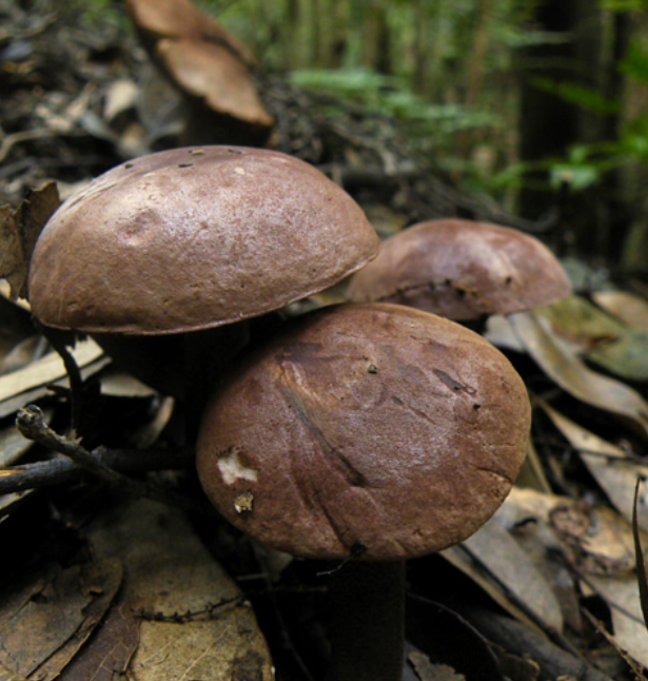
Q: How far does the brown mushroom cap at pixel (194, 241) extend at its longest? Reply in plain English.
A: It's about 0.073 metres long.
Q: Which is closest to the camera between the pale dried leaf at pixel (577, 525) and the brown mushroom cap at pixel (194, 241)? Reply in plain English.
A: It's the brown mushroom cap.
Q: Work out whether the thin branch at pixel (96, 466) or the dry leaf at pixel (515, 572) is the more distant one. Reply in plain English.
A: The dry leaf is the more distant one.
